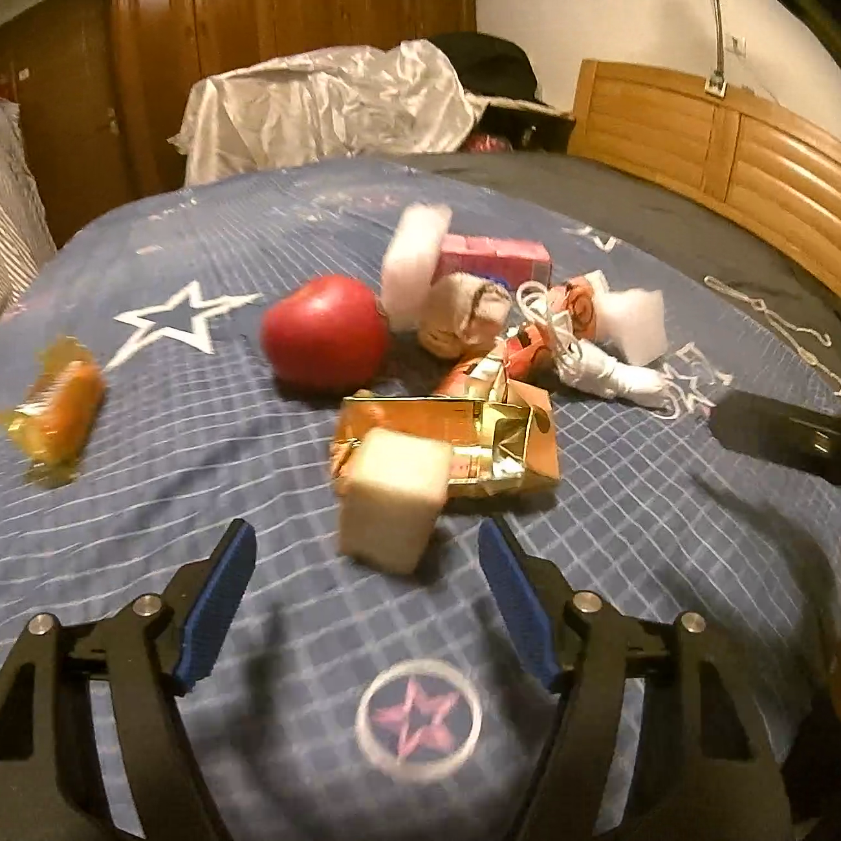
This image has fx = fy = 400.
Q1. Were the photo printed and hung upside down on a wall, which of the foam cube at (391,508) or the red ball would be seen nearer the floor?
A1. the red ball

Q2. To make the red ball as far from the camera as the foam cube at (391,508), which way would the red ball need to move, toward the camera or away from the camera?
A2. toward the camera

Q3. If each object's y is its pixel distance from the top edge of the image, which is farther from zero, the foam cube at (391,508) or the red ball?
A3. the foam cube

